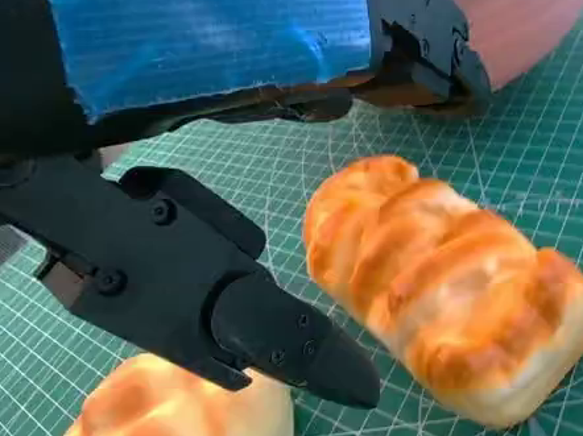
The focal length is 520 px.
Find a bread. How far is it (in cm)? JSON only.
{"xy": [482, 314], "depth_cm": 14.3}
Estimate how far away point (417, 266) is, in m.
0.15
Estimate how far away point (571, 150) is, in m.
0.23
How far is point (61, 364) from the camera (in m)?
0.25
